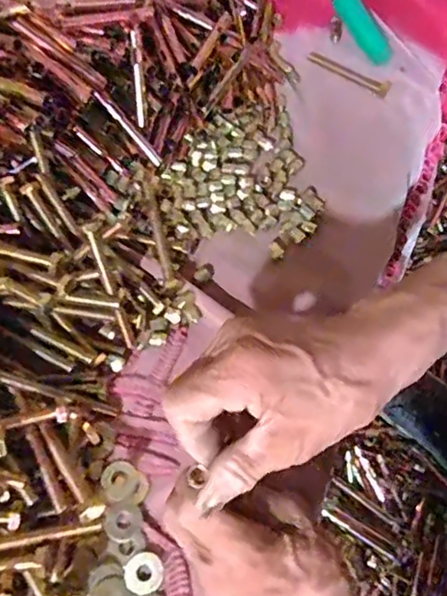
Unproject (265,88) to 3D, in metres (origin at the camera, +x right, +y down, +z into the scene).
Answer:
(0.044, -0.215, 0.549)

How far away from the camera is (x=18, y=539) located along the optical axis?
0.352 metres

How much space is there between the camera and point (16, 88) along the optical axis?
1.403ft

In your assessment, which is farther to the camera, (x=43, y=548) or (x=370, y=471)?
(x=370, y=471)

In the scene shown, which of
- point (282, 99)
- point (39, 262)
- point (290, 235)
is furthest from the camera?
point (282, 99)

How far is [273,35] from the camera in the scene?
1.968 ft

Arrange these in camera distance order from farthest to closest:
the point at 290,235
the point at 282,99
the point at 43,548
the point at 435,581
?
the point at 435,581
the point at 282,99
the point at 290,235
the point at 43,548

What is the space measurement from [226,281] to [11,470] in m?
0.213

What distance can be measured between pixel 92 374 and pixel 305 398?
0.207 metres

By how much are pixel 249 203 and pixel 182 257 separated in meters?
0.082

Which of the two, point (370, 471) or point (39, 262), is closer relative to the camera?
point (39, 262)

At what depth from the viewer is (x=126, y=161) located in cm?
50.5

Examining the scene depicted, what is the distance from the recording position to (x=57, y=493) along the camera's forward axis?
14.54 inches

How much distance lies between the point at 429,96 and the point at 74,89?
0.357 m

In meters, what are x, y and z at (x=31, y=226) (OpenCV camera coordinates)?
(-0.153, -0.058, 0.451)

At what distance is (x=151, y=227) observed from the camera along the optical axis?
0.477 metres

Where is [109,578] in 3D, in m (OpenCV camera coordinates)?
(-0.073, 0.182, 0.382)

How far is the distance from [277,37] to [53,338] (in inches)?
15.90

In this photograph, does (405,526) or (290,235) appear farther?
(405,526)

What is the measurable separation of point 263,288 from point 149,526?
20.0 centimetres

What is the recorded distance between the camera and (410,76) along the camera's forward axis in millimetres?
561

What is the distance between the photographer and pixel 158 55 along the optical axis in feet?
1.597

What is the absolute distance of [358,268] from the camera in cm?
48.3
